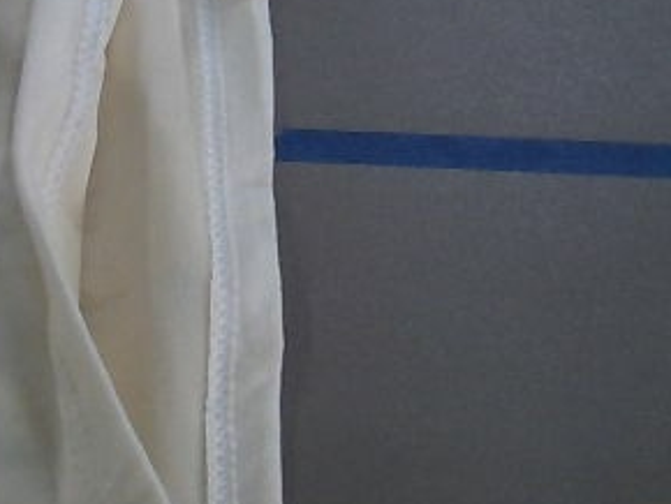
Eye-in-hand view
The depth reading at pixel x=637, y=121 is 300 millimeters.
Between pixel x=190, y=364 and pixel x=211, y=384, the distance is 7 millimeters.
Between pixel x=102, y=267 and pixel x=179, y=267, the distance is 20 millimeters.
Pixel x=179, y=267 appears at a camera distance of 263 millimeters.
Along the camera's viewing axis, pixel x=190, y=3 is 300 millimeters out.
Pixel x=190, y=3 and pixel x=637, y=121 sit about 124 millimeters from each other.
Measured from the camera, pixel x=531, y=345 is 273 millimeters away.
